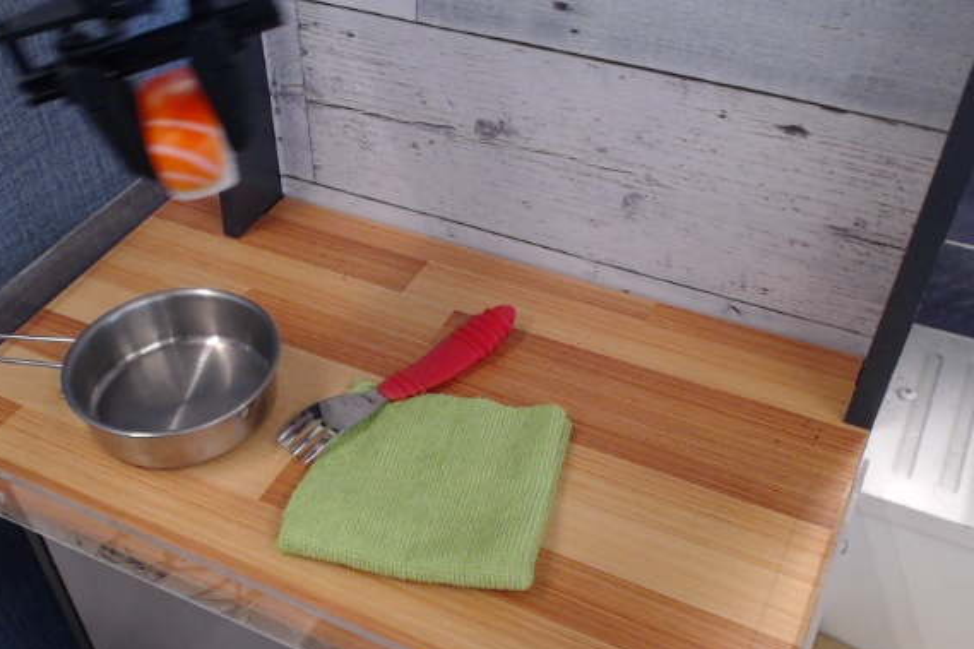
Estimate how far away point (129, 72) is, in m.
0.383
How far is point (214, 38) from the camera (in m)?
0.371
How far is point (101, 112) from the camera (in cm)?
38.2
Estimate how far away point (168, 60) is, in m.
0.383
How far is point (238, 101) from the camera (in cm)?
38.8
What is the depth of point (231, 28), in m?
0.379
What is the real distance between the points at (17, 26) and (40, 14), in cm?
0.9
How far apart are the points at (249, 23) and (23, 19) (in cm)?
8.0
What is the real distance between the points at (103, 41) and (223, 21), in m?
0.052
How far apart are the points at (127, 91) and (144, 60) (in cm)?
2.3
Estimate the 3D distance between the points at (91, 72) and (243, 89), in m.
0.054
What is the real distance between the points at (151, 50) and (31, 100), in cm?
4.9
